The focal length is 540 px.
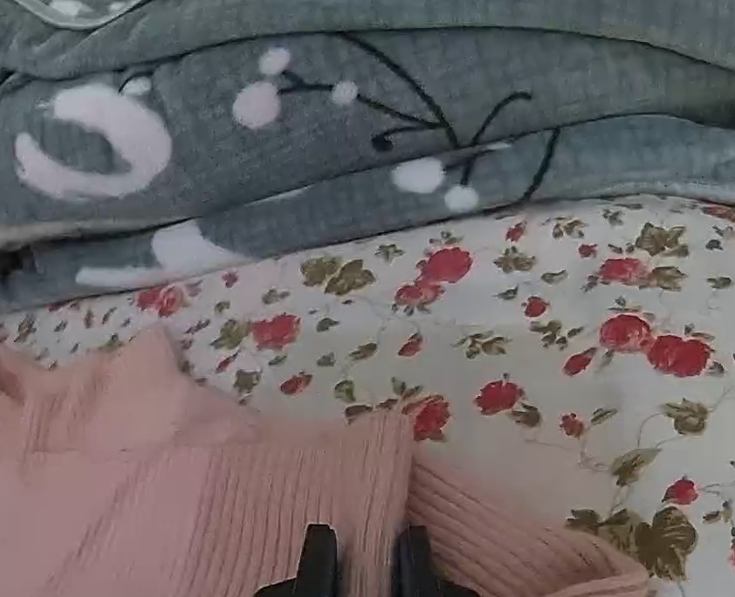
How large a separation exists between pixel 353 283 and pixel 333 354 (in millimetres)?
40

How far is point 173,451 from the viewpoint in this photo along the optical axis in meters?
0.157

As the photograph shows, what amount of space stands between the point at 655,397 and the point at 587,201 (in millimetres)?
109

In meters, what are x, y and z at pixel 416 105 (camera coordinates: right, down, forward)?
(0.021, -0.085, 0.223)

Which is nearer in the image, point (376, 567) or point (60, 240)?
point (376, 567)

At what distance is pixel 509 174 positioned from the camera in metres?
0.229

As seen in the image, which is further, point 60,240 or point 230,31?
point 60,240

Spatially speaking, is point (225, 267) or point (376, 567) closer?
point (376, 567)

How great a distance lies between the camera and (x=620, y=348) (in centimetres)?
16.3

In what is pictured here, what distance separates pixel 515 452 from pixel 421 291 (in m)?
0.084

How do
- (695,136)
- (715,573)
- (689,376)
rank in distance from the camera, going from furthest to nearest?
(695,136) > (689,376) > (715,573)

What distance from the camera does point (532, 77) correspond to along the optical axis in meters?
0.211

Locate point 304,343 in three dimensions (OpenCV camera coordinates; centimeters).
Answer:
(-2.5, 1.7, 20.9)

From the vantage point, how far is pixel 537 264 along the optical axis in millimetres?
205

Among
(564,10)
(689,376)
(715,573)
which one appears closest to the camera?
(715,573)

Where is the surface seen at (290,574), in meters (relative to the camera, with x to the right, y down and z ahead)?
(-0.018, 0.064, 0.113)

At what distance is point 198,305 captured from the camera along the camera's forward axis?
248 millimetres

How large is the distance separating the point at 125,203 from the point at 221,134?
6.3 cm

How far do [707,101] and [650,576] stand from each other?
21.1 cm

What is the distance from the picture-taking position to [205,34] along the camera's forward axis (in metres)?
0.230

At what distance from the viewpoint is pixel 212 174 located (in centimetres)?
24.5

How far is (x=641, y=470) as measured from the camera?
12.7 cm

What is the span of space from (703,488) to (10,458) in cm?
24.6
